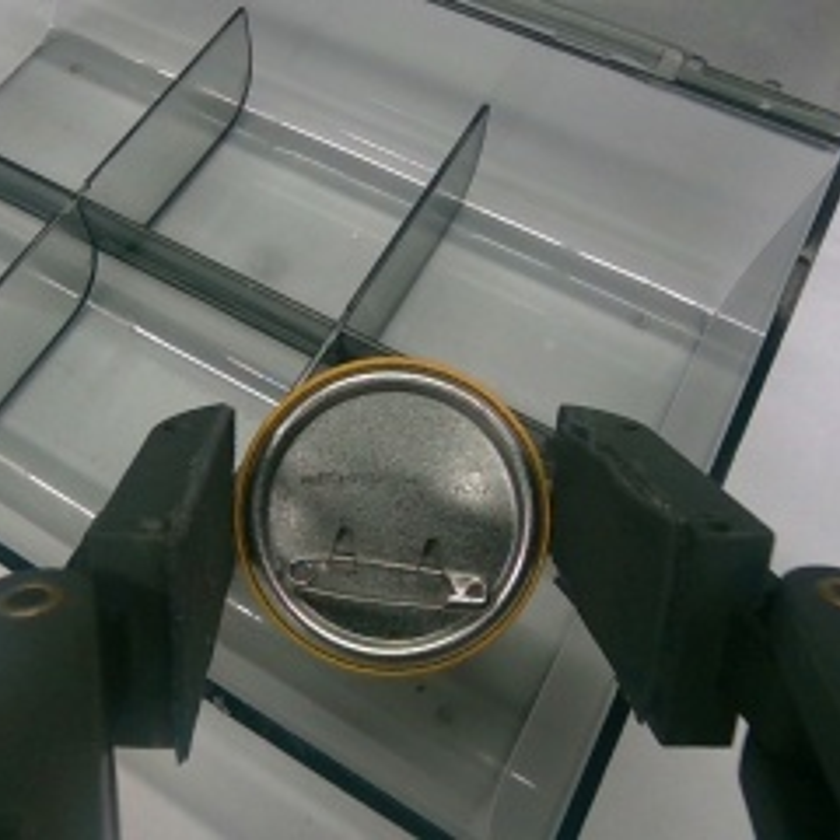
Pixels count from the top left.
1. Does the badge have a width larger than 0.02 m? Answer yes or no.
Yes.
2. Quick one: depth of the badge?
About 0.09 m.
